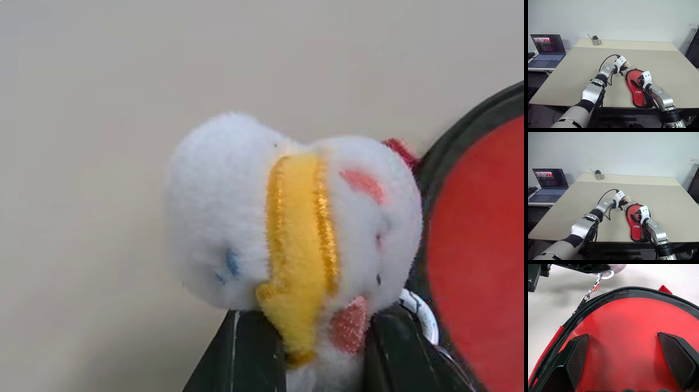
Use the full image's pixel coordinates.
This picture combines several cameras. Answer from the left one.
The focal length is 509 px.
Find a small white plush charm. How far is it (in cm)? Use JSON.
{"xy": [292, 242], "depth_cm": 7.3}
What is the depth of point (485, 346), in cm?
15.1
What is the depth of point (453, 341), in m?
0.15
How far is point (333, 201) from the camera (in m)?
0.07
